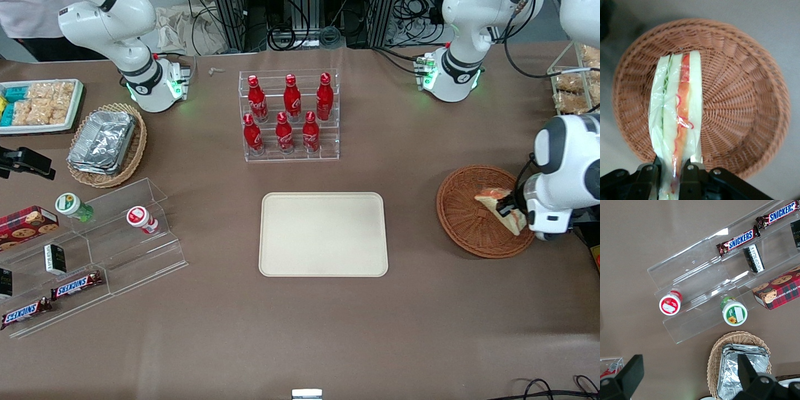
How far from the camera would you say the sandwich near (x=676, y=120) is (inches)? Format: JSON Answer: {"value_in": 5.9}
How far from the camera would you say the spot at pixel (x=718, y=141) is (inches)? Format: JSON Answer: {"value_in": 12.5}
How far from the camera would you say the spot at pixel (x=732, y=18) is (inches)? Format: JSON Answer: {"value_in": 10.2}
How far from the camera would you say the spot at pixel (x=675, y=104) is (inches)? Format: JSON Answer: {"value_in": 6.2}
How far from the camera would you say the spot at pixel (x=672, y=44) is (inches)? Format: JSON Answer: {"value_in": 10.1}
